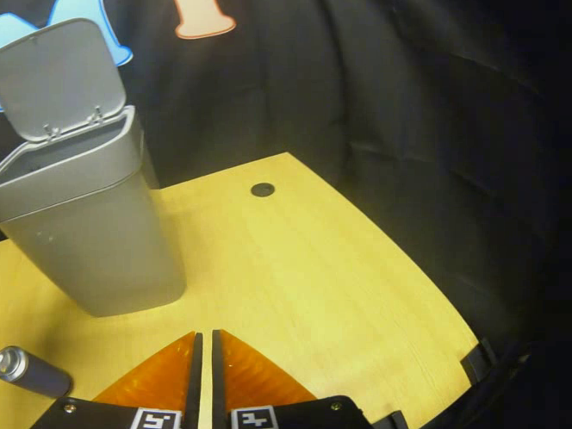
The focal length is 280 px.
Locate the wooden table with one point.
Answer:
[318,270]

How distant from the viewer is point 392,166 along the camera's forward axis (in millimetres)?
754

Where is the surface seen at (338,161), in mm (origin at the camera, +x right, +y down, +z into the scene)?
(178, -190, 868)

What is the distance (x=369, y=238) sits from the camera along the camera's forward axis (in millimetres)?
474

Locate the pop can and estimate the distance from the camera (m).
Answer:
(29, 369), 0.144 m

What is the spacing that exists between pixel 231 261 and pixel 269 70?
1.814 ft

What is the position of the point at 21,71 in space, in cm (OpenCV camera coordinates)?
(-33.4, -23.4, 18.7)

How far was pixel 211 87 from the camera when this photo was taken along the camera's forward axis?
1.928ft

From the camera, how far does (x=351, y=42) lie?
1.943 ft

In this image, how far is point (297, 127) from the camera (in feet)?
2.459

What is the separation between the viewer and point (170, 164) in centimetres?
63.6

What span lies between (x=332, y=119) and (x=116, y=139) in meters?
0.684

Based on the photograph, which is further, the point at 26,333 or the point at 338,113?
the point at 338,113

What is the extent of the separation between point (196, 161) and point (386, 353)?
635mm

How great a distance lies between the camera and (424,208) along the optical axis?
2.482 ft

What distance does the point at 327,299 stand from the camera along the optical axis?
1.221ft

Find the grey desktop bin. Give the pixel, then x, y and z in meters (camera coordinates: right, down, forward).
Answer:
(94, 245), at (-0.209, 0.039, 0.247)

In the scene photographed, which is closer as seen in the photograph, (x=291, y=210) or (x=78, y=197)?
(x=78, y=197)

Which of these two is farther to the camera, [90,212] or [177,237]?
[177,237]

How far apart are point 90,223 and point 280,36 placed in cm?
68.0
